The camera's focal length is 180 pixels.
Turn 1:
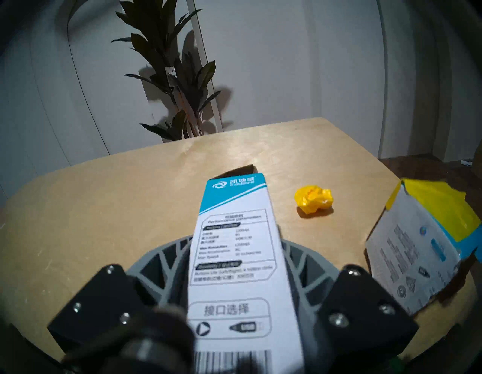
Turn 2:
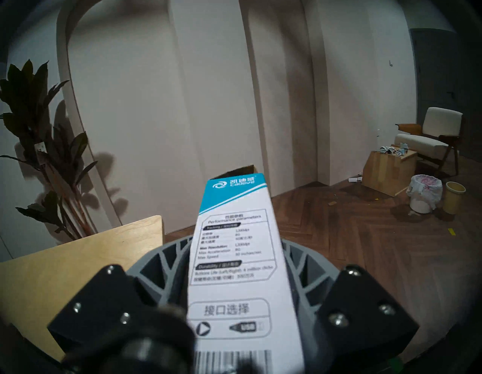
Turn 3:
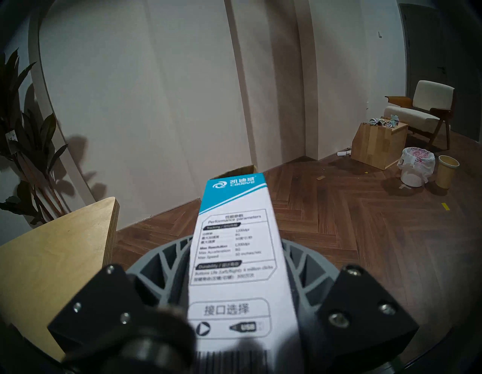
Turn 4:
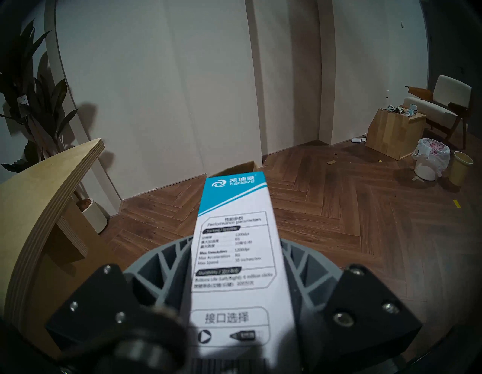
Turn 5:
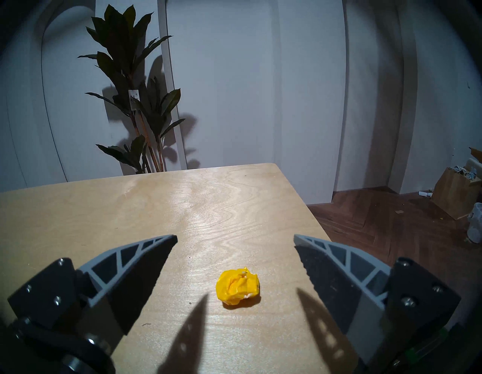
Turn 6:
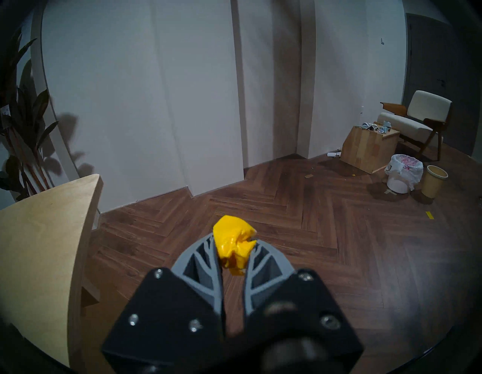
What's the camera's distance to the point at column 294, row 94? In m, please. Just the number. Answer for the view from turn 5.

1.26

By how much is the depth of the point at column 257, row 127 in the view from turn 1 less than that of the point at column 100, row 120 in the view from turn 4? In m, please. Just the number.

0.75

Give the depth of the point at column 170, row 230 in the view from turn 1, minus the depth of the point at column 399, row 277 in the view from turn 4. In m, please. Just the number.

-0.47

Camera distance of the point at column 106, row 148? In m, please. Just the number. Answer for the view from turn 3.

1.23

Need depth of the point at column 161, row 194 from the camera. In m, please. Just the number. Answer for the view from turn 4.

1.54

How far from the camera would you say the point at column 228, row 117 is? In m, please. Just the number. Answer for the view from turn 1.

1.57

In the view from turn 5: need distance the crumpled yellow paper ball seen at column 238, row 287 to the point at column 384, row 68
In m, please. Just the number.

2.12

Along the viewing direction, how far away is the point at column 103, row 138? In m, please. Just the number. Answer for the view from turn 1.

1.76

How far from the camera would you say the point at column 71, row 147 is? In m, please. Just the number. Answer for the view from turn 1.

1.62

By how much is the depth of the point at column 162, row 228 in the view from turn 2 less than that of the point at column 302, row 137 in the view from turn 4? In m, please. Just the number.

1.53

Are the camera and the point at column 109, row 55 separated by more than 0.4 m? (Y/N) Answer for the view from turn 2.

Y

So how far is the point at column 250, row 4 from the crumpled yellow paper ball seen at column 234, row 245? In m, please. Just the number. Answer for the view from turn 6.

1.84

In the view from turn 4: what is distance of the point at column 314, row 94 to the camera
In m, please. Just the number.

1.70

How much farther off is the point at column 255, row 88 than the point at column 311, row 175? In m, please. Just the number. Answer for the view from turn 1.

1.20

